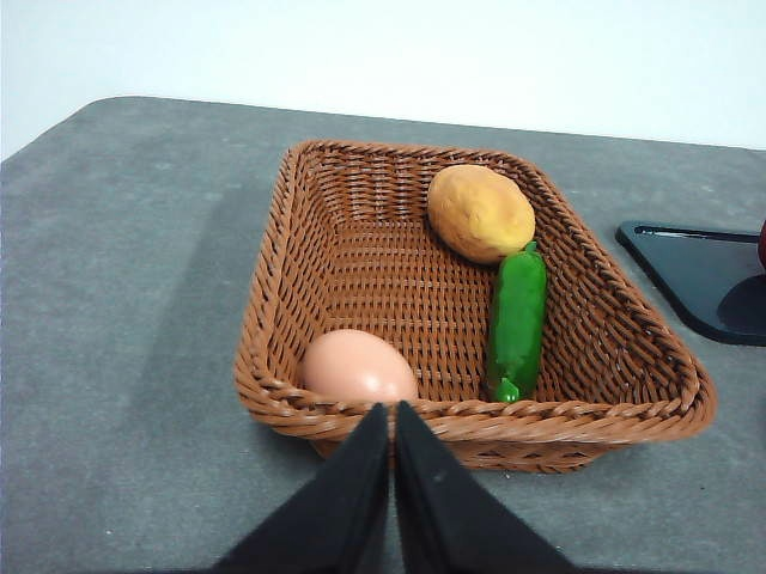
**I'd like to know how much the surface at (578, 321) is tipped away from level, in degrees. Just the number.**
66

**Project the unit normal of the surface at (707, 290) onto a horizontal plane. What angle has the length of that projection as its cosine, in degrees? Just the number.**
89

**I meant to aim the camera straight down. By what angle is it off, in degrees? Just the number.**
56

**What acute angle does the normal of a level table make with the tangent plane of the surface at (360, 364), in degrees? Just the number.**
77

